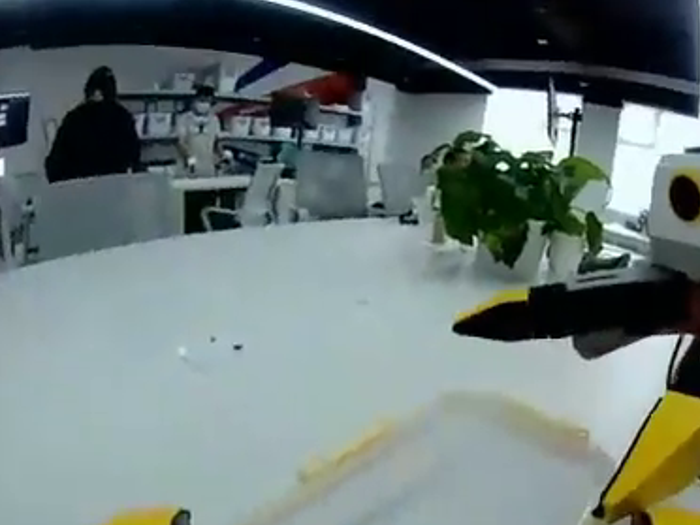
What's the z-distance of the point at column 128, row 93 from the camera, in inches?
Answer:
169.3 in
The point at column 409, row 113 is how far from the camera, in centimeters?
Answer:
642.7 cm
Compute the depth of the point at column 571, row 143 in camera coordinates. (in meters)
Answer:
2.018 m
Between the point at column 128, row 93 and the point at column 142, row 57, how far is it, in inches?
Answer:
20.8 in
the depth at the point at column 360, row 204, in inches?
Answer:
119.9 in
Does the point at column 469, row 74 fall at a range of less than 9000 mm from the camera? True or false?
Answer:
true
